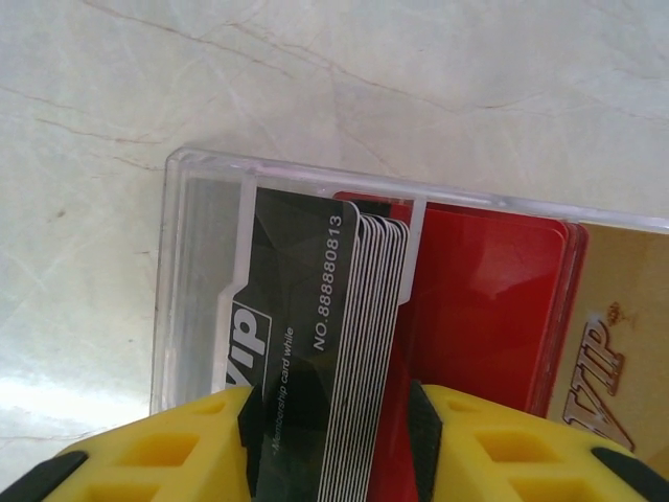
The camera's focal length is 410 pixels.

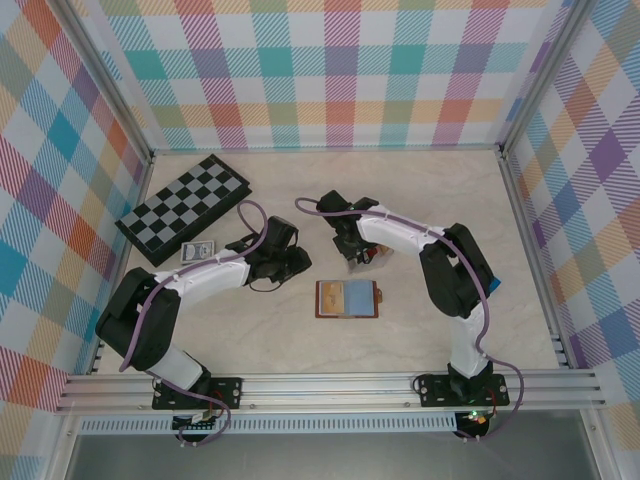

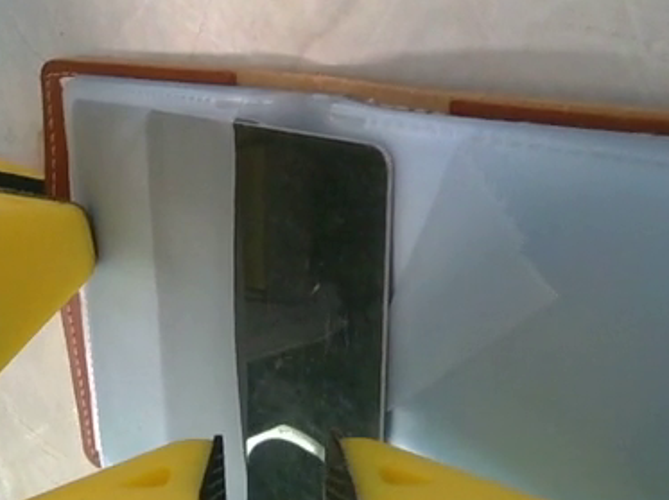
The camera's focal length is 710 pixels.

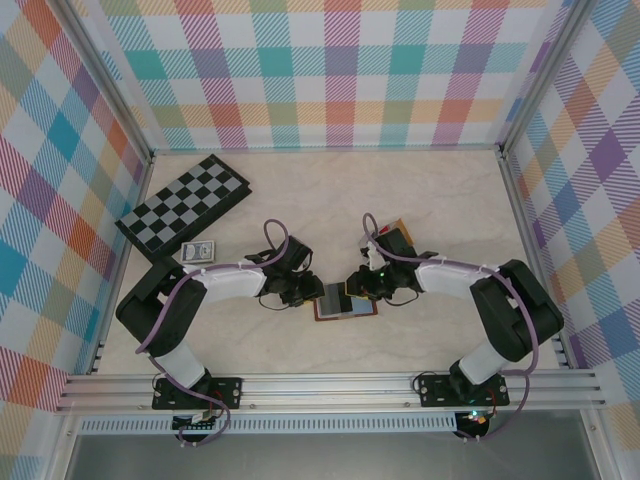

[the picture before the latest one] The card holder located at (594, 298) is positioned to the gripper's right.
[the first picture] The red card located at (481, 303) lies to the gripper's right.
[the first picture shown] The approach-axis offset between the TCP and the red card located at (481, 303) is 0.6 centimeters.
